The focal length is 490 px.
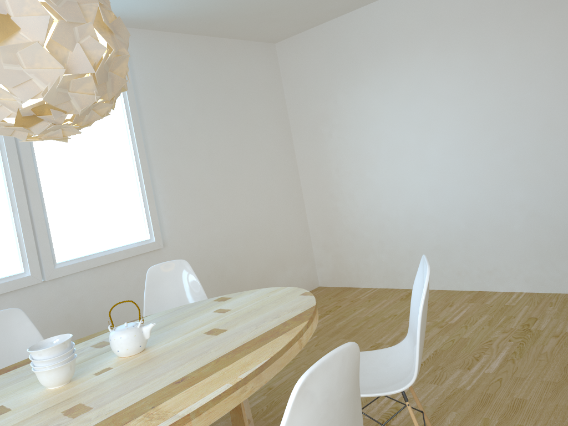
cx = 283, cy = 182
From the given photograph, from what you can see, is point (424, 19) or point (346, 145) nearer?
point (424, 19)

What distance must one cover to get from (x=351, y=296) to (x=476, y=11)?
2775 mm

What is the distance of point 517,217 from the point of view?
156 inches

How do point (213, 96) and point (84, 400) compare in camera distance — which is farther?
point (213, 96)

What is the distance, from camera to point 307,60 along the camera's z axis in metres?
5.09

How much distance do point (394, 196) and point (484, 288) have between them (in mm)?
1118

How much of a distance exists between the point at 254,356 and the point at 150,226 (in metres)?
2.41

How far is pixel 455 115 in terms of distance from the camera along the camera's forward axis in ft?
13.7

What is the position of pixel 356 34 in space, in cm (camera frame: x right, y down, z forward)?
(69, -140, 468)

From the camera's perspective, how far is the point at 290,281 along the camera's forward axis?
200 inches

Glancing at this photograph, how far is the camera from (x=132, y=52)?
399cm

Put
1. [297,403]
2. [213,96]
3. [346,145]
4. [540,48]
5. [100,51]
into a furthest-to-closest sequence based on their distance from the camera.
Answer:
[346,145] → [213,96] → [540,48] → [100,51] → [297,403]

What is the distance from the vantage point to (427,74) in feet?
14.0

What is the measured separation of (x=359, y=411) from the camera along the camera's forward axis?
4.34ft

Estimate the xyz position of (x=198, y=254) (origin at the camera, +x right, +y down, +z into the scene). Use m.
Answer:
(-0.74, 0.62, 4.24)

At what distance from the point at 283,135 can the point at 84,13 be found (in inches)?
148

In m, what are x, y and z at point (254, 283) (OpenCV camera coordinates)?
(-0.28, 0.97, 4.69)

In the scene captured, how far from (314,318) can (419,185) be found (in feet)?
8.84

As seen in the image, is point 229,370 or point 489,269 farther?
point 489,269

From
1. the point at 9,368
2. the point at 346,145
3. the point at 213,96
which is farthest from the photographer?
the point at 346,145

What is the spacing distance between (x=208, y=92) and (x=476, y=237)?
2709mm

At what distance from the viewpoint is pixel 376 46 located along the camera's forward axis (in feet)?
15.0

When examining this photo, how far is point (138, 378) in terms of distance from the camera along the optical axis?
66.5 inches
